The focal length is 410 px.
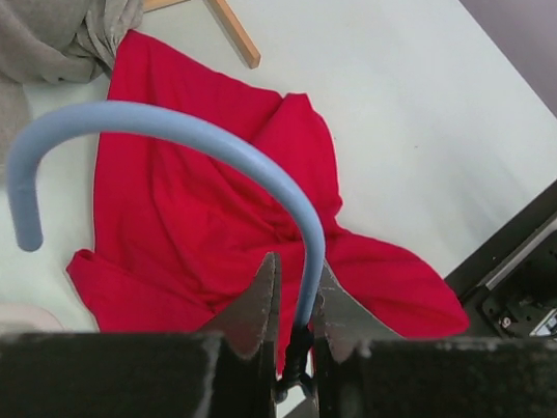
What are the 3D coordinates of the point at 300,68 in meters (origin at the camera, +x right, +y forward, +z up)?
(0.032, 0.576, 0.199)

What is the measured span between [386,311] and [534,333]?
232mm

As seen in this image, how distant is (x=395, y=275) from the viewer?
44.6cm

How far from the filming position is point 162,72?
0.466 m

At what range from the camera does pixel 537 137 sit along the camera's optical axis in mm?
630

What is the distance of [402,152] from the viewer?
0.565 metres

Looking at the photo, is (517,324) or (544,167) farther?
(544,167)

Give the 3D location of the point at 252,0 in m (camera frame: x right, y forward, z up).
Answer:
(-0.037, 0.598, 0.306)

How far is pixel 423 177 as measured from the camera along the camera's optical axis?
559 millimetres

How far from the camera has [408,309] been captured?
1.461 ft

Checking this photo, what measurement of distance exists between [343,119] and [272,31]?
0.167 metres

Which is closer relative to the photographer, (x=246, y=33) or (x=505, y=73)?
(x=246, y=33)

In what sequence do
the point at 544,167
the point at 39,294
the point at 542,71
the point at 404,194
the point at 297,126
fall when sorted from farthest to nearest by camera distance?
the point at 542,71, the point at 544,167, the point at 404,194, the point at 297,126, the point at 39,294

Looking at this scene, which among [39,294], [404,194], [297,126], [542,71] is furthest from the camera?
[542,71]

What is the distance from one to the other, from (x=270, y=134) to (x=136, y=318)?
0.248 m

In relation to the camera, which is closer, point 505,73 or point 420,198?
point 420,198

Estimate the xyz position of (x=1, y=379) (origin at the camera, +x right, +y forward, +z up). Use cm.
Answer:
(-2.3, 3.4, -1.4)

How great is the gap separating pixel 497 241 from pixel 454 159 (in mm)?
132

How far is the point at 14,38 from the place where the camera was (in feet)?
1.135

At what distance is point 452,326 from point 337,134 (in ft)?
0.935

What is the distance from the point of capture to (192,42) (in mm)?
555

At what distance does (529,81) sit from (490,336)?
1.614ft

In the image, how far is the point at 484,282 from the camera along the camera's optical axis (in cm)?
52.1
